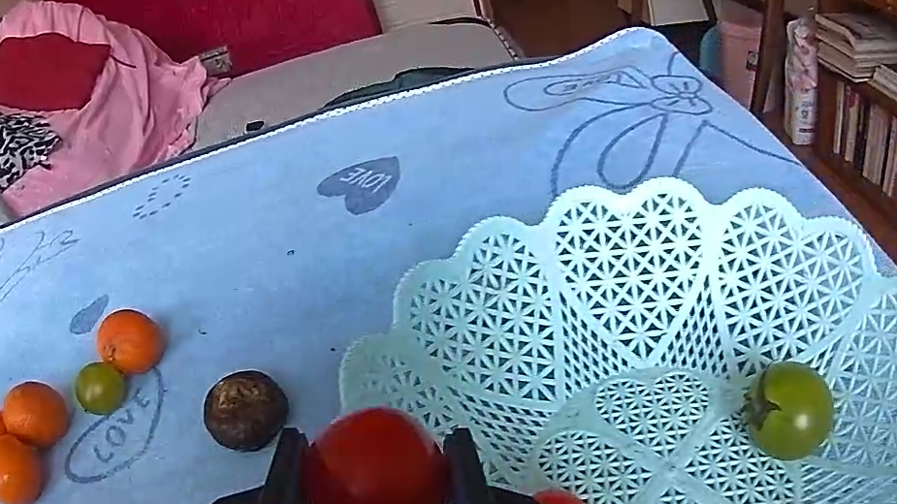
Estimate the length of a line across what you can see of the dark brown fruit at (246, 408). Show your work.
True size ≈ 3.9 cm
Opposite edges: (215, 440), (274, 381)
Size in pixels = sqrt((274 - 215)^2 + (440 - 381)^2) = 83 px
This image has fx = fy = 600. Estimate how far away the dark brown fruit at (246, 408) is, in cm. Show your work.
Depth = focal length * true size / size in pixels = 600 * 3.9 / 83 = 28.2 cm
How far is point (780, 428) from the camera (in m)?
0.161
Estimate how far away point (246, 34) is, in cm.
288.8
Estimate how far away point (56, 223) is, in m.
0.551
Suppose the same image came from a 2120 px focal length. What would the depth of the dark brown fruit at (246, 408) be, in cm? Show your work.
Depth = focal length * true size / size in pixels = 2120 * 3.9 / 83 = 99.6 cm
